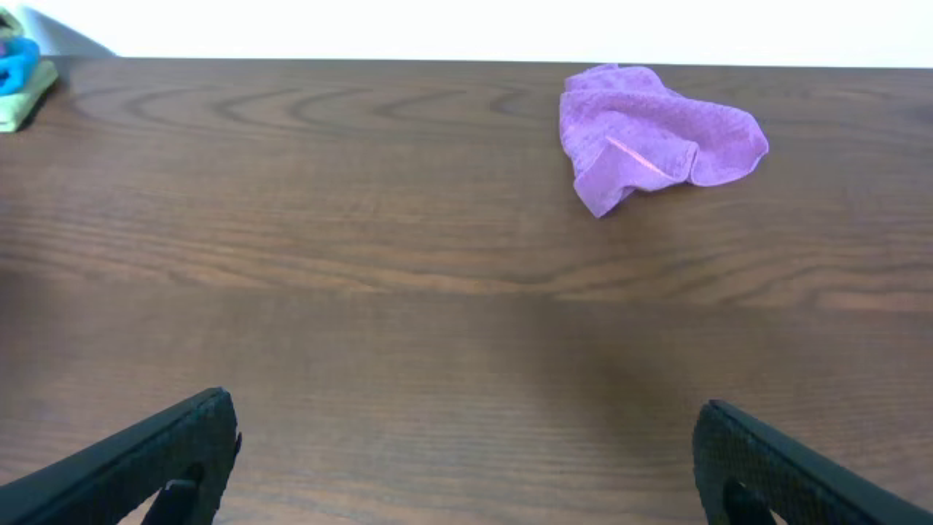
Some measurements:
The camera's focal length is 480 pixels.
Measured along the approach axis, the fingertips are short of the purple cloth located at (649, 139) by 40.9 centimetres.
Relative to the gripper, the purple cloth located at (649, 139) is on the right.
